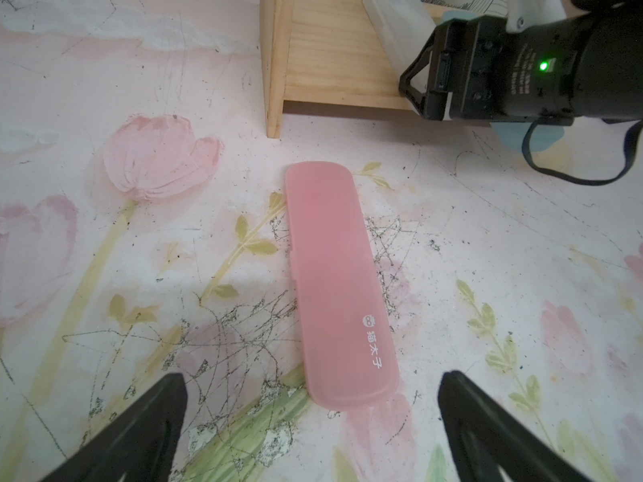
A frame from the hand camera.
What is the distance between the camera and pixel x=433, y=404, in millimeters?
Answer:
232
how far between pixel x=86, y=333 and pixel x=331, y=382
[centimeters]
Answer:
18.6
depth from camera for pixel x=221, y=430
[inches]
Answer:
7.5
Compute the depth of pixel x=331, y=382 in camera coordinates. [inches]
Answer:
8.1
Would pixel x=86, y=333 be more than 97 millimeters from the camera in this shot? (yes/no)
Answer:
yes
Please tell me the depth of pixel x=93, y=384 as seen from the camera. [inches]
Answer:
7.3
